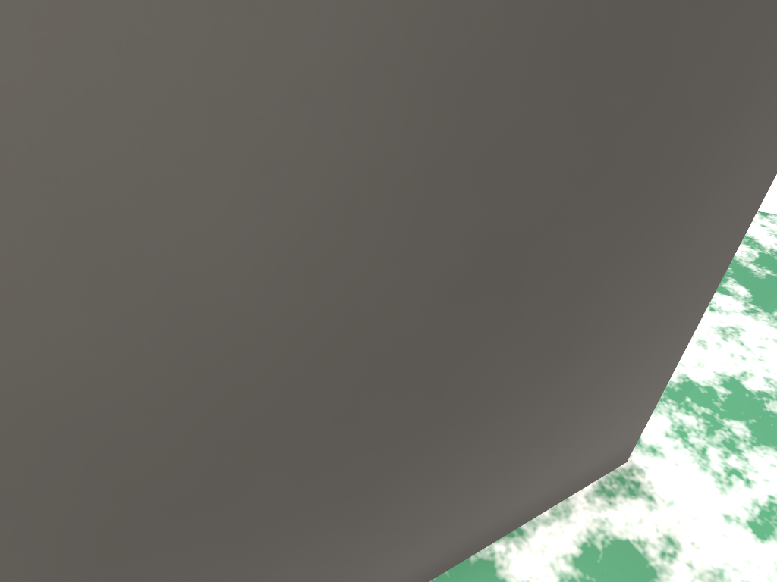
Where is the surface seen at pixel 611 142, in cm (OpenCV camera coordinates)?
(7.7, -5.1, 19.2)

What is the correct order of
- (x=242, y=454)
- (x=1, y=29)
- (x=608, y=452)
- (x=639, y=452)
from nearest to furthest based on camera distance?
(x=1, y=29), (x=242, y=454), (x=608, y=452), (x=639, y=452)

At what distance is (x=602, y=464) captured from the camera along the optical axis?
39.9cm

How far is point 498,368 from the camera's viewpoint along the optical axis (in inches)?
9.54

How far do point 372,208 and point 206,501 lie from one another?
0.12 meters

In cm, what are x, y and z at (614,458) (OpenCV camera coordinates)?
(16.5, 12.3, 40.6)

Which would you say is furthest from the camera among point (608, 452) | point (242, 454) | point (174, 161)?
point (608, 452)

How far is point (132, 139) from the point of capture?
0.369 ft

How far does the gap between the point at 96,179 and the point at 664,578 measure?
1.320 feet

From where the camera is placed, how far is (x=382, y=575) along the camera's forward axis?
309 mm

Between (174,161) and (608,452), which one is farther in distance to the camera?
(608,452)

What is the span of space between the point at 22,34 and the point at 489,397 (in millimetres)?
214

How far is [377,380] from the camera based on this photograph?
202 mm

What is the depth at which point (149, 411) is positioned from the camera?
0.510ft

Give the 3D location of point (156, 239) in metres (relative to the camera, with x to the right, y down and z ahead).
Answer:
(-0.053, -0.012, 0.127)

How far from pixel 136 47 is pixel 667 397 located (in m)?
0.49

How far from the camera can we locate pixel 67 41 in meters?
0.10

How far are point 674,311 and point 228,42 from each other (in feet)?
0.91

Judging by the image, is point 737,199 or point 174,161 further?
point 737,199

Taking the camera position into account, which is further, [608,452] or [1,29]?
[608,452]

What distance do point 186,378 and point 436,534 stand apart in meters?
0.21

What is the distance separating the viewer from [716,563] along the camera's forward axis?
1.209ft

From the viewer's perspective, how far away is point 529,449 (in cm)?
31.3
